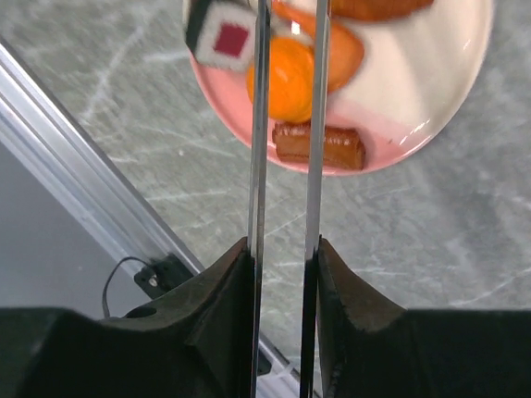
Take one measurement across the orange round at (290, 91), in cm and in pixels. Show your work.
Real size ≈ 5.5 cm
Edges: (289, 121), (292, 39)
Apparent size = √((292 - 289)² + (121 - 39)²) = 82 px
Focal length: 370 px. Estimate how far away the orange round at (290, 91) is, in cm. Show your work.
Distance from the camera = focal length · real size / apparent size = 370 · 5.5 / 82 = 24.8 cm
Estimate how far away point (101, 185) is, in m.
0.38
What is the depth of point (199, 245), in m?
0.39
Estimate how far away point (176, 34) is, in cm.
28.5
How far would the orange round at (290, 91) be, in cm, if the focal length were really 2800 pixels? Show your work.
Distance from the camera = focal length · real size / apparent size = 2800 · 5.5 / 82 = 187.8 cm
